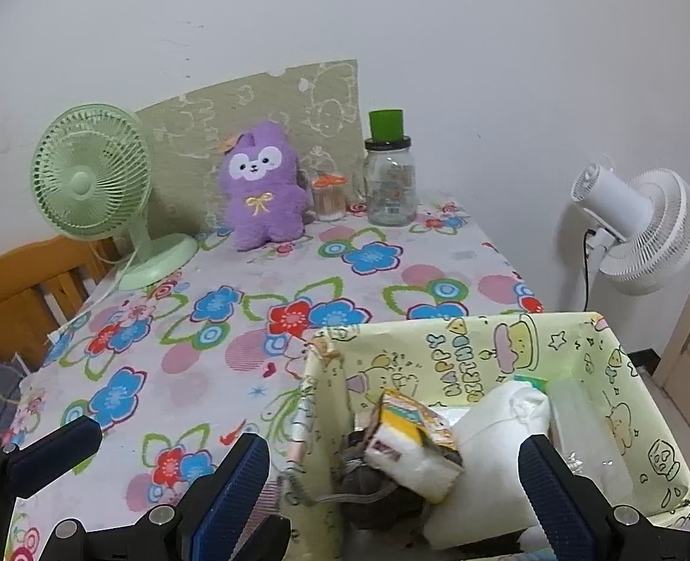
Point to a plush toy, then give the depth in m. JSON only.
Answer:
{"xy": [261, 194], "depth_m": 0.582}

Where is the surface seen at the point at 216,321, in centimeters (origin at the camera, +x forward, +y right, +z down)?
(44.4, -16.3, 4.6)

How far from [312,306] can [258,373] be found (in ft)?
0.378

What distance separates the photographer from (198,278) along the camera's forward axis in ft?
1.820

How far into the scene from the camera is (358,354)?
9.36 inches

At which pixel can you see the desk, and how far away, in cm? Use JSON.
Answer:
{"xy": [276, 278], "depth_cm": 51.0}

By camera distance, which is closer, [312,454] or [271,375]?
[312,454]

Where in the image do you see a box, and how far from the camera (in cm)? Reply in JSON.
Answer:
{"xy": [659, 458], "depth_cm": 12.0}

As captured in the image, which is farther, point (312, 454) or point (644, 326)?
point (644, 326)

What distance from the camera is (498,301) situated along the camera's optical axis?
0.396 m

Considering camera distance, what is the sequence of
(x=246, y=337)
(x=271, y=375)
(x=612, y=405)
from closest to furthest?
1. (x=612, y=405)
2. (x=271, y=375)
3. (x=246, y=337)

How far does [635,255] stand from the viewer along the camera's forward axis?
1.810 ft

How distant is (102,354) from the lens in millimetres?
428

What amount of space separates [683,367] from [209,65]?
1.612 m

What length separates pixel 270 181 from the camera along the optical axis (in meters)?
0.586

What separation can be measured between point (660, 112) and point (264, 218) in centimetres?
94.6

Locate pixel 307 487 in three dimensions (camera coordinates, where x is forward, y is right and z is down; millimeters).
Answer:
(151, -20, 94)

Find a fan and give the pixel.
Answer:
(91,182)

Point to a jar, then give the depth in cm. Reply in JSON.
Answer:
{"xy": [390, 185], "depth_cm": 57.1}

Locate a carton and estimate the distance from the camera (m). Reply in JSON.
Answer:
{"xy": [414, 440], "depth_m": 0.162}

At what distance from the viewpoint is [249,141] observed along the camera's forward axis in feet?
2.031

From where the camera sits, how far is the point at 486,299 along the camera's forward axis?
404 millimetres

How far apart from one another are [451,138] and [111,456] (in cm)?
73.7
